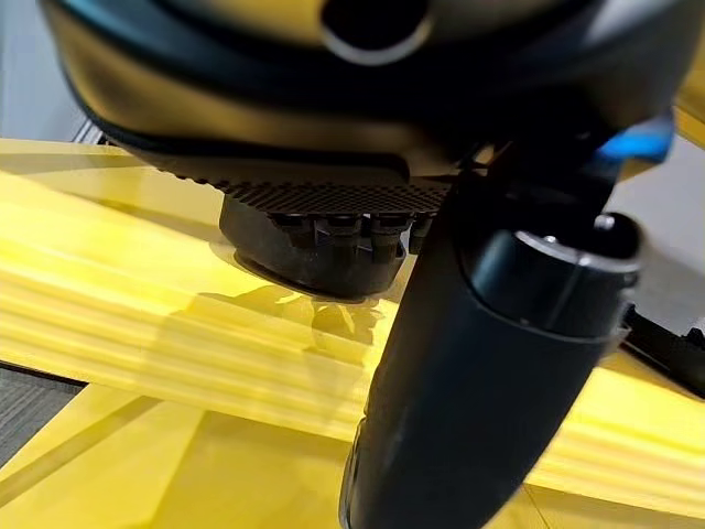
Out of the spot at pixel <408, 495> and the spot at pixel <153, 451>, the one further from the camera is the spot at pixel <153, 451>.
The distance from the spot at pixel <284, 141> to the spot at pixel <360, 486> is 8.9 centimeters.
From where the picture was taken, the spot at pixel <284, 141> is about 5.4 centimeters away.
